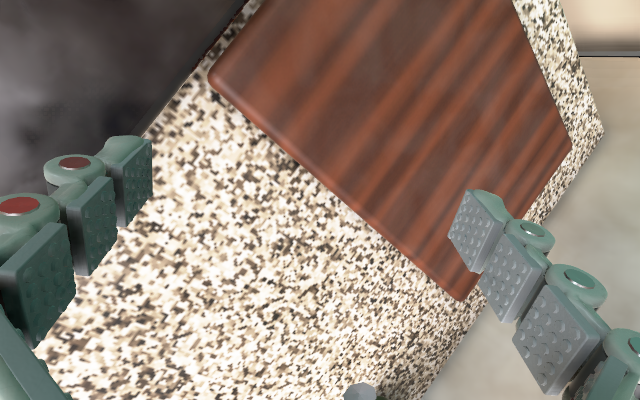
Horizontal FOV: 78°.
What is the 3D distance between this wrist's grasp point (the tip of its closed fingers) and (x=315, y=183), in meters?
0.148

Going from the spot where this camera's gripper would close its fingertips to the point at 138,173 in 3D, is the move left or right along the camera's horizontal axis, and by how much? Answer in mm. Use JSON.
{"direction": "left", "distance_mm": 56}

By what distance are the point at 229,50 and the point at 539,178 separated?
353 millimetres

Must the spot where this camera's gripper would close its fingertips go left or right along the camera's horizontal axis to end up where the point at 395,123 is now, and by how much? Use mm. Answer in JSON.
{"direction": "right", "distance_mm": 61}

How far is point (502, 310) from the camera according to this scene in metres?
0.120

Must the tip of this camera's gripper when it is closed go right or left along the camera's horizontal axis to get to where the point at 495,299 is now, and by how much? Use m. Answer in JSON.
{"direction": "right", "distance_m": 0.058}

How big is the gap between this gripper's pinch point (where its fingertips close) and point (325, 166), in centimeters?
13.2

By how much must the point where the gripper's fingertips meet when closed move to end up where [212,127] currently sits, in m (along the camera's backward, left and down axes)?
(-0.097, 0.064, -0.042)

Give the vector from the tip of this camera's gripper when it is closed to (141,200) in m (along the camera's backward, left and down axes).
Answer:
(0.013, 0.059, 0.004)

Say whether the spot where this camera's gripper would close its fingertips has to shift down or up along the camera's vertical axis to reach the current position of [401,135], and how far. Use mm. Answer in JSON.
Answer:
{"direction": "up", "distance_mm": 47}

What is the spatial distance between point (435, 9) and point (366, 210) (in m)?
0.156

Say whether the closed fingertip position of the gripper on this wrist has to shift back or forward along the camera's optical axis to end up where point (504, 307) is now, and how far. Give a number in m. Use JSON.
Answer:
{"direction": "back", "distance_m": 0.030}

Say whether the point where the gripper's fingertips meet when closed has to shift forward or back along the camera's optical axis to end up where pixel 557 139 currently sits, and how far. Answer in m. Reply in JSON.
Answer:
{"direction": "forward", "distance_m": 0.266}

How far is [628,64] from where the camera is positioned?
1.707ft

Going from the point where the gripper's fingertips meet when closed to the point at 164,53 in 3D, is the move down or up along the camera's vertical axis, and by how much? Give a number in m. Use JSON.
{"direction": "up", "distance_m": 0.073}

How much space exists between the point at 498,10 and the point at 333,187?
19.8 cm

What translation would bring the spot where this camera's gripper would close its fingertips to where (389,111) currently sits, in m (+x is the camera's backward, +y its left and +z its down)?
(-0.143, -0.055, -0.062)

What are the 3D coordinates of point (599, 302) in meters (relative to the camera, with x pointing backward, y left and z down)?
(-0.102, -0.073, 0.027)

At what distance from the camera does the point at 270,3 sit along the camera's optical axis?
0.229 meters

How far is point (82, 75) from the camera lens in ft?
0.623
